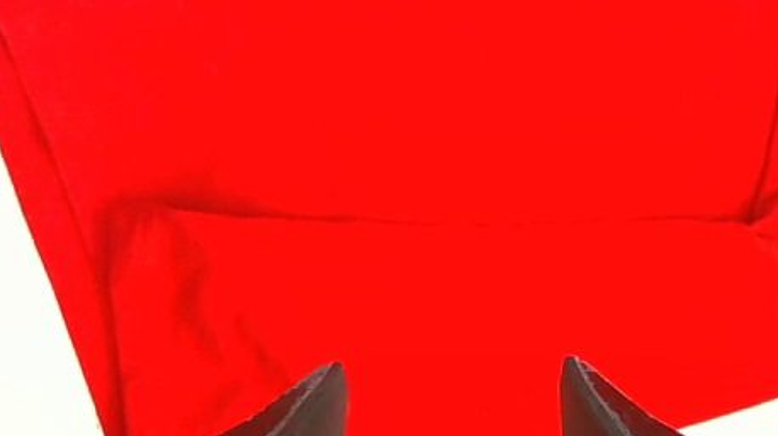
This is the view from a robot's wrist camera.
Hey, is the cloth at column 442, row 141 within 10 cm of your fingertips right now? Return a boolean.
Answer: False
